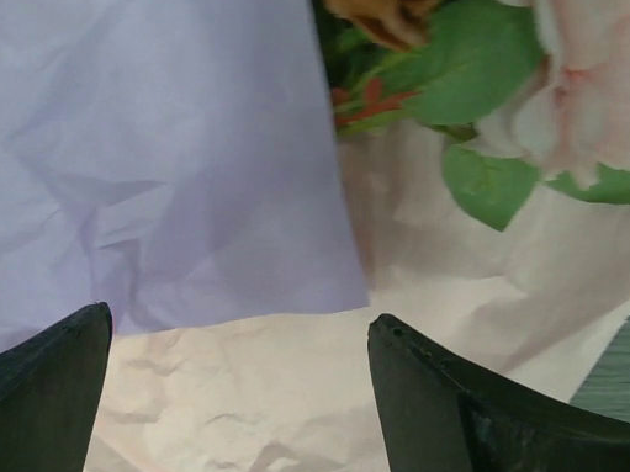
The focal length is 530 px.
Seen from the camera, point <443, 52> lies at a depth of 0.160 m.
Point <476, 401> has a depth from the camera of 0.087 m.
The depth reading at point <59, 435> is 0.104 m.
